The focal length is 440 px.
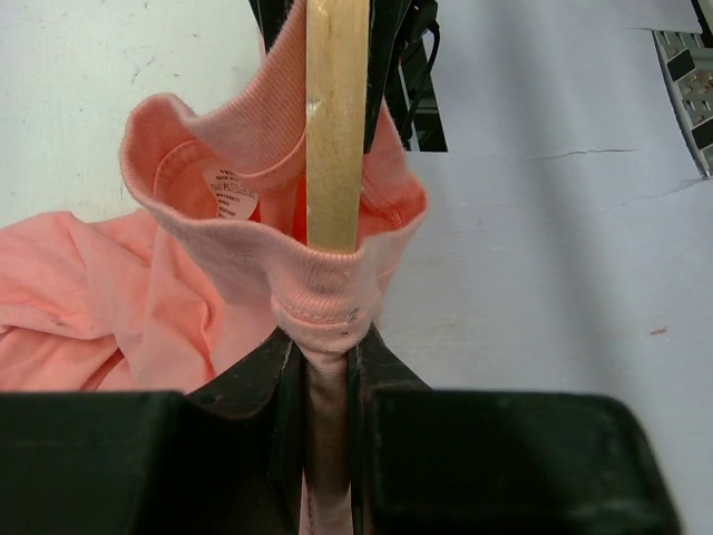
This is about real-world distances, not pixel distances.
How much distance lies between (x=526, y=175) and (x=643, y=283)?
0.186 m

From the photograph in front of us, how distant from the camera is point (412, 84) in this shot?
1.611 feet

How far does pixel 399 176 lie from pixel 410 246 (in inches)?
11.46

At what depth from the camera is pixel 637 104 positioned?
0.584 meters

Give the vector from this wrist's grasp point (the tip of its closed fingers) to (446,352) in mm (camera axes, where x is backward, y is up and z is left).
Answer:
(-265, -60, -98)

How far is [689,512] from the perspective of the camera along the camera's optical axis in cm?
43.9

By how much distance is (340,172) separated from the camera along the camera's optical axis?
0.097 meters

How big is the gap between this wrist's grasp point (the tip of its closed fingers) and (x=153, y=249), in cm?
25.5

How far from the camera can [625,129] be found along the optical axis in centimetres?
56.5

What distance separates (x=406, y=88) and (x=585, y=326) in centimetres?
32.5

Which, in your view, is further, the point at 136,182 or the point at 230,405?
the point at 136,182

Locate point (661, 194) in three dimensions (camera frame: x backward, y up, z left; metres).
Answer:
(-0.551, 0.098, -0.399)

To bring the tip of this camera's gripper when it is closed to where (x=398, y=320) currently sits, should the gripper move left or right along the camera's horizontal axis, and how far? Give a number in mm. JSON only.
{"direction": "right", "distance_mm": 52}

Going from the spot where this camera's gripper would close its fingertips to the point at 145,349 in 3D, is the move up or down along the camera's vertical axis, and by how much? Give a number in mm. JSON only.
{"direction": "down", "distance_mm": 40}

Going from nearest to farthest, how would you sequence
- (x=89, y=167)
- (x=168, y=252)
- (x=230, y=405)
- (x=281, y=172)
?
(x=230, y=405)
(x=281, y=172)
(x=168, y=252)
(x=89, y=167)

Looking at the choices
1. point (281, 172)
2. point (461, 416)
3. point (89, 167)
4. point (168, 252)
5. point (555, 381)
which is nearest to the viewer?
point (461, 416)

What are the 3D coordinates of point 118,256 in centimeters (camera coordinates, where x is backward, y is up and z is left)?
(-34.6, 1.2, 18.3)

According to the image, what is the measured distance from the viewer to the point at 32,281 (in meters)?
0.327

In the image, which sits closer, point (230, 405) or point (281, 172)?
point (230, 405)

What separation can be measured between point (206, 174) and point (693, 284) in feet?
1.981

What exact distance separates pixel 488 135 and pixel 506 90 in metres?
0.074

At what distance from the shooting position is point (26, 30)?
39.4 centimetres

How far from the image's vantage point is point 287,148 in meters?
0.110

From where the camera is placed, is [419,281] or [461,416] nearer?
[461,416]

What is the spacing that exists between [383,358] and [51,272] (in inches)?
13.09

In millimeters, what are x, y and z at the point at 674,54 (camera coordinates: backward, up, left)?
(-624, 313, -471)

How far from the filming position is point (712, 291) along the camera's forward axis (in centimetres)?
52.9
